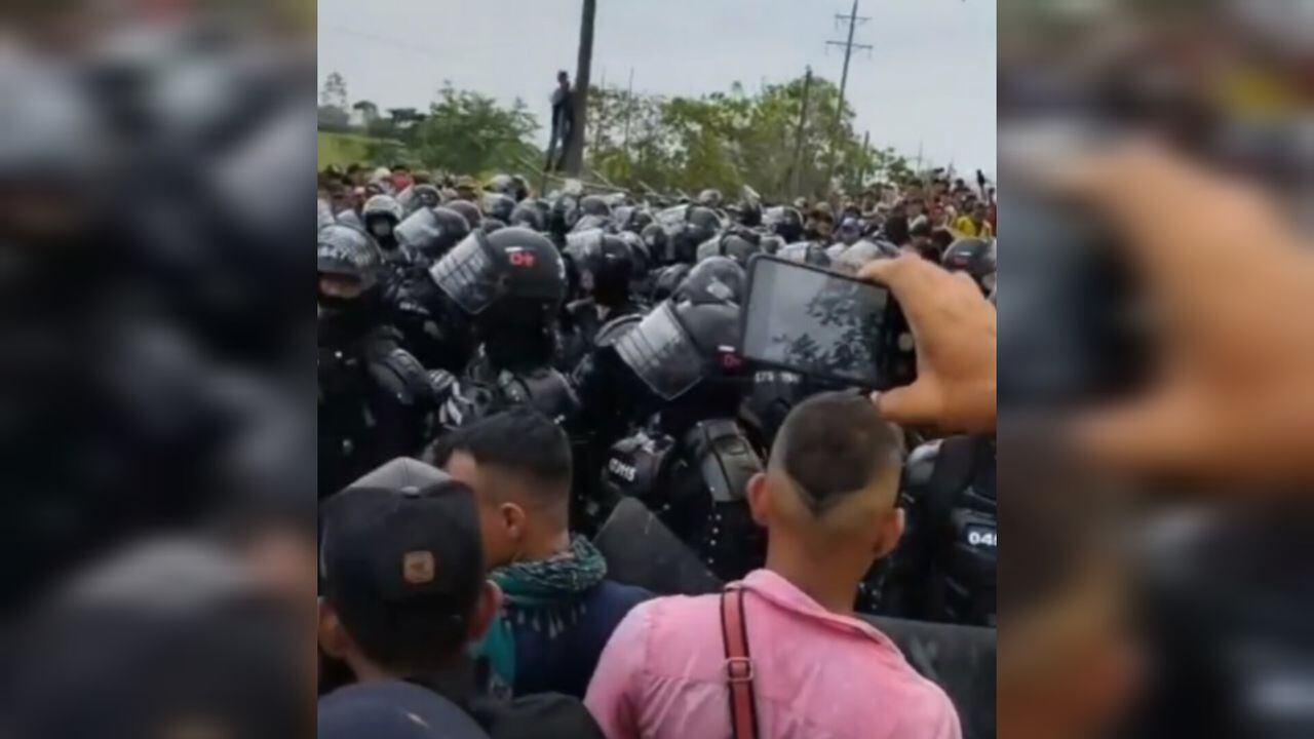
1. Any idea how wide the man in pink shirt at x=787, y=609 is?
Edge to edge, the man in pink shirt at x=787, y=609 spans 0.45m.
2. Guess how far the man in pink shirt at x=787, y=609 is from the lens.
The man in pink shirt at x=787, y=609 is at a depth of 2.97m.
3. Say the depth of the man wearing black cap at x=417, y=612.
The camera sees the man wearing black cap at x=417, y=612 at a depth of 2.78m.
